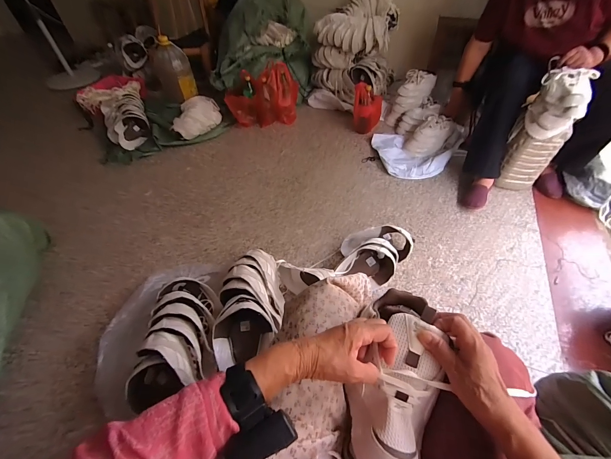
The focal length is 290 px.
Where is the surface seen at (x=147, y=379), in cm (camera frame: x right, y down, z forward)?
(-41.3, 39.1, 74.6)

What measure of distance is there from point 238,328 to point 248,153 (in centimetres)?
95.0

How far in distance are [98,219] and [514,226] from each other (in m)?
1.678

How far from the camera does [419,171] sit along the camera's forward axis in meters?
1.349

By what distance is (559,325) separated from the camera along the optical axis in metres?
0.888

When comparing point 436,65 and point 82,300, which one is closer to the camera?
point 82,300

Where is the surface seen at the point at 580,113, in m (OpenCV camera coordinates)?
(0.942, -0.397, 0.980)

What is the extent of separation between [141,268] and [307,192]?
721 mm

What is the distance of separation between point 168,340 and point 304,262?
1.623 ft

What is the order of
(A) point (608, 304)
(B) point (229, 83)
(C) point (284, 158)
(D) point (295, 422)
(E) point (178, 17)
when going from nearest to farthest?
(D) point (295, 422)
(A) point (608, 304)
(C) point (284, 158)
(B) point (229, 83)
(E) point (178, 17)

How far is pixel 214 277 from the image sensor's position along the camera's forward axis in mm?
998

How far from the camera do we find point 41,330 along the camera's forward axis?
2.748ft

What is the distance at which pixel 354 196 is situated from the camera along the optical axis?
4.111 ft

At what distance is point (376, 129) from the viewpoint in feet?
5.356

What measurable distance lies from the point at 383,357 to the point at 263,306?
491mm

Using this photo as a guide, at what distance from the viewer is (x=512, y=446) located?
29.0 cm

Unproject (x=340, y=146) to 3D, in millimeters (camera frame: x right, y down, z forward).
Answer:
(184, -438, 1511)

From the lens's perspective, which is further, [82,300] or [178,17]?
[178,17]

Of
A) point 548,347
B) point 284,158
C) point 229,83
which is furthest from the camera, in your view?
point 229,83

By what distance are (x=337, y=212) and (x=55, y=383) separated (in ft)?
3.411

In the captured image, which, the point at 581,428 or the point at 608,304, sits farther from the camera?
the point at 608,304

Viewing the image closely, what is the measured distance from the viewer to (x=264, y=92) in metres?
1.518

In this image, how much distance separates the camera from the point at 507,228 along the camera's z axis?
1137 millimetres
